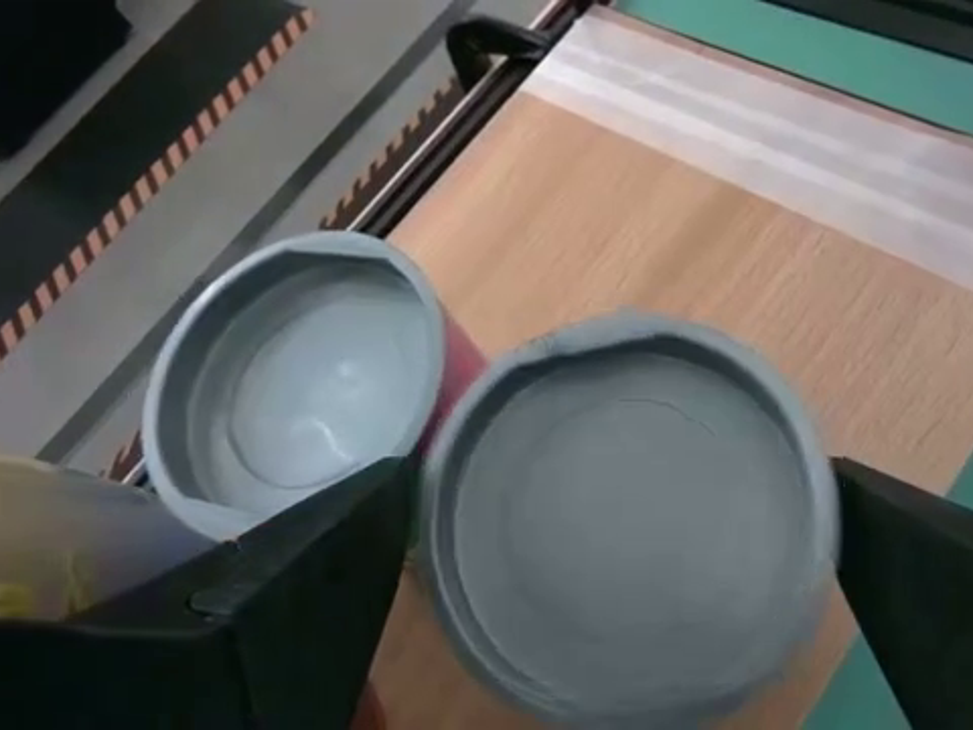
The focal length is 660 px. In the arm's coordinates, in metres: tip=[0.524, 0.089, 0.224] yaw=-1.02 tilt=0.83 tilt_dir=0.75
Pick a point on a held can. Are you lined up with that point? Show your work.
Held can: pixel (629, 518)
Where the gripper would land if lowered straight down: (618, 485)
Gap right in the image ≈ 0.002 m
Gap up in the image ≈ -0.007 m
Image right, in the arm's axes = (cos(yaw), sin(yaw)) = (cos(-1.02), sin(-1.02)) = (0.523, -0.852)
Image up, in the arm's axes = (-sin(yaw), cos(yaw)) = (0.852, 0.523)
Move = gap right × image right + gap up × image up = 0.002 × (0.523, -0.852) + (-0.007) × (0.852, 0.523) = (-0.005, -0.005) m
New position = tip + move = (0.524, 0.089) + (-0.005, -0.005) = (0.519, 0.084) m
Length of the move = √((-0.005)² + (-0.005)²) = 0.007 m
Lined up (within 0.02 m)? 0.007 < 0.02, so yes
